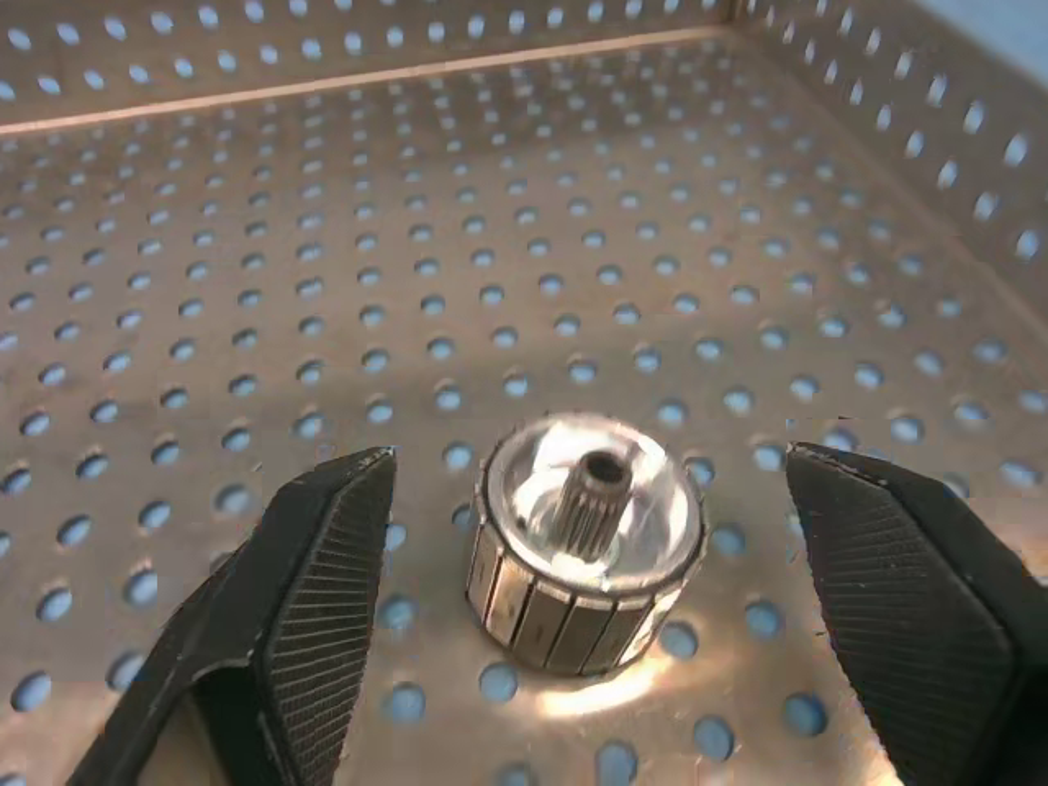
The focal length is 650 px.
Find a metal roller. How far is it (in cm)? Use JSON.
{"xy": [587, 516], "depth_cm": 9.8}
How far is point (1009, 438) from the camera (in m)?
0.148
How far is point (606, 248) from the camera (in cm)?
19.4
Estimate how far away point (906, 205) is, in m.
0.200
